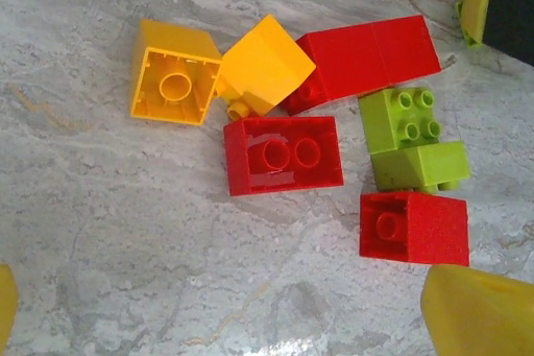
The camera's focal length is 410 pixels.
end effector proximity winner the yellow lego located at column 176, row 66 vs the green brick located at column 398, row 118: the yellow lego
